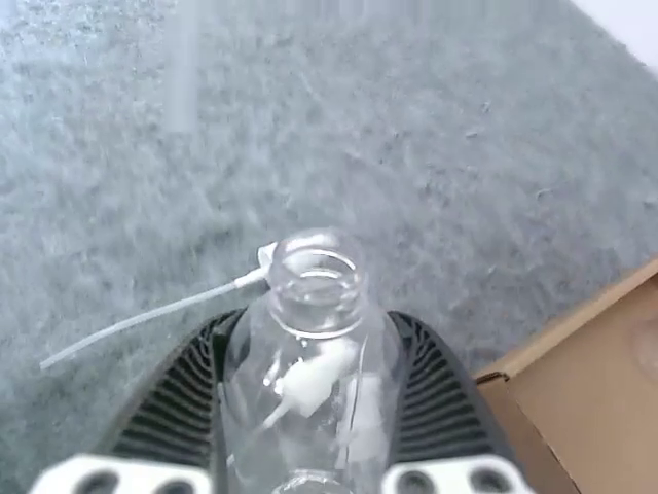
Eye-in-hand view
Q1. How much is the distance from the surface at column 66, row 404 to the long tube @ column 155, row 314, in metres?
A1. 0.053 metres.

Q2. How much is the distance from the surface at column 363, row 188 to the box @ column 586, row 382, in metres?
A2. 0.166 metres.

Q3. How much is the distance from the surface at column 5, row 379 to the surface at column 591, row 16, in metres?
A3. 0.485 metres.

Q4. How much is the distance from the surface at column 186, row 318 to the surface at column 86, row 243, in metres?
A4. 0.067 metres.

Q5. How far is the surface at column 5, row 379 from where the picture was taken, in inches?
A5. 8.0 inches.

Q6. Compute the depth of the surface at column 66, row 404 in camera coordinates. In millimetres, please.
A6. 204 millimetres.

